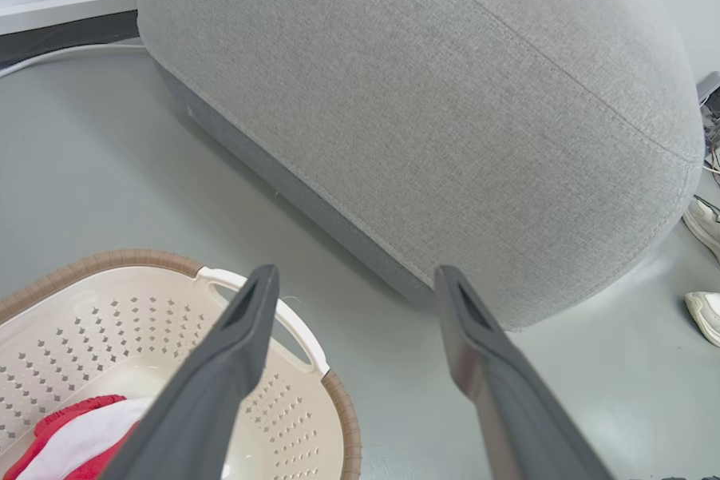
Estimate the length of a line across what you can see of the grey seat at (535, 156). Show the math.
Actual size ≈ 39.7 cm
Opposite edges: (236, 156), (702, 156)
Size in pixels = 702 - 236 = 466 px
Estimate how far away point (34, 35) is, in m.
0.423
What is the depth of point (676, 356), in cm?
61.9
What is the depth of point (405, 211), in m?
0.328
